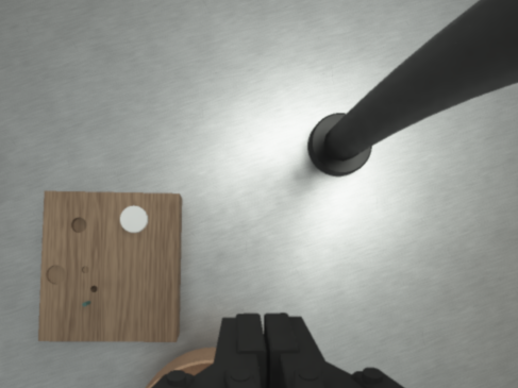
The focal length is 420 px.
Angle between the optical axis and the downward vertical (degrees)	10
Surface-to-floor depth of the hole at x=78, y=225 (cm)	1.0
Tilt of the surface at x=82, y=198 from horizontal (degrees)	0
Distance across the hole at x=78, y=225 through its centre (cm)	2.0
